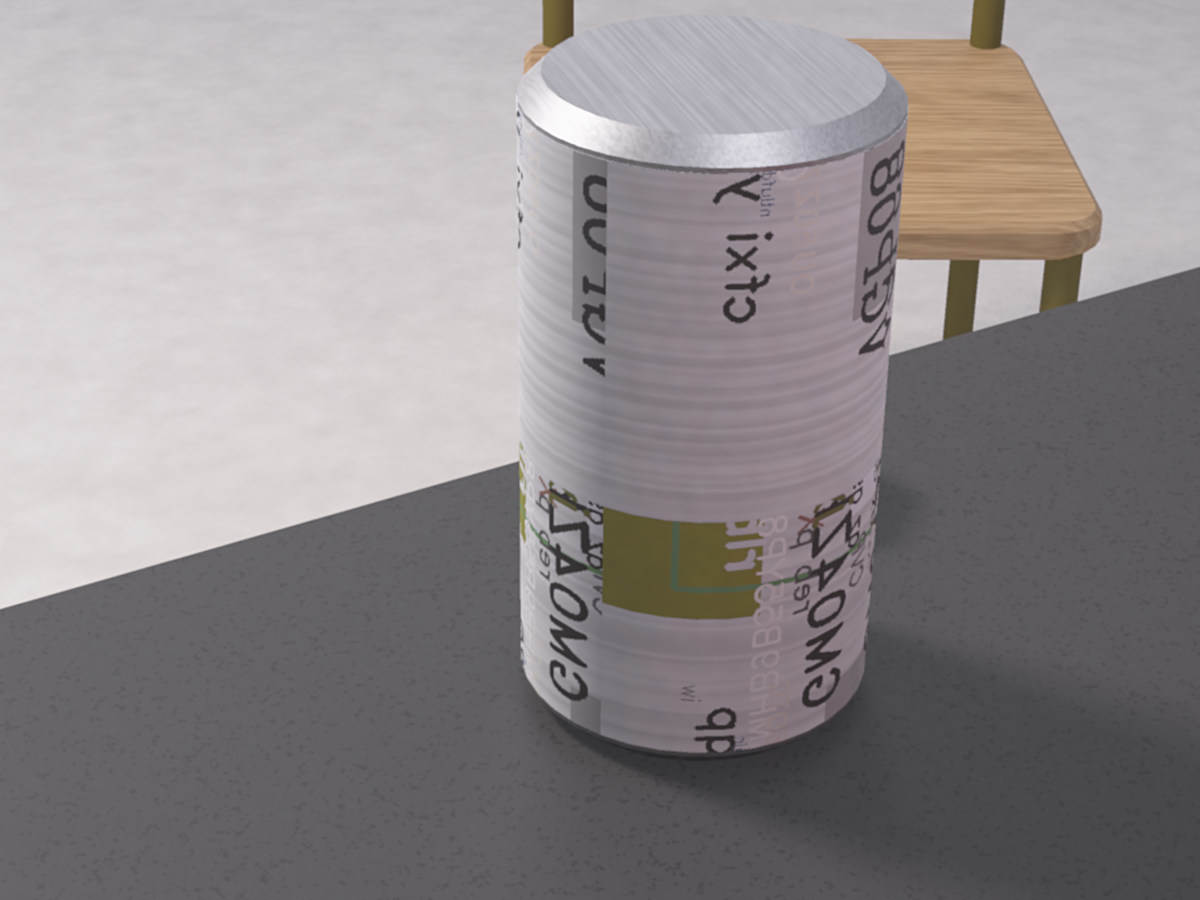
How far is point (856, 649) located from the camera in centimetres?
42.9

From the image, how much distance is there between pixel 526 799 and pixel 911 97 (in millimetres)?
1595

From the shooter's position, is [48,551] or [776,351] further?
[48,551]

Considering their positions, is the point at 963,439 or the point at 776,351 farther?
the point at 963,439

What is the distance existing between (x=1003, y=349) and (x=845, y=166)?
211 millimetres

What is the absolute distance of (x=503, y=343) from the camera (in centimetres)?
255.9

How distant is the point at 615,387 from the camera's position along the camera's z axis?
38.6 centimetres

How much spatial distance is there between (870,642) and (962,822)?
0.057 metres

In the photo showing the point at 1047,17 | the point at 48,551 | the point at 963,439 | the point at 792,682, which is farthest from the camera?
the point at 1047,17

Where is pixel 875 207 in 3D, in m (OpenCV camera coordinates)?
(0.045, -0.040, 0.380)

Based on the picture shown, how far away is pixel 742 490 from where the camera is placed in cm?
39.1

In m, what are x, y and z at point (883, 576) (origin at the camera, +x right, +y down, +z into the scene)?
(0.059, 0.026, 0.479)

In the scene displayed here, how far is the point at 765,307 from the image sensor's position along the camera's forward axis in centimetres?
37.5

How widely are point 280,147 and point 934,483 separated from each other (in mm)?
2621

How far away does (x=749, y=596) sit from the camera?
1.320ft

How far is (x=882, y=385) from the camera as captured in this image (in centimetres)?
40.6

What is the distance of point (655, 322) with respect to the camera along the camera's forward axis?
37.7 cm
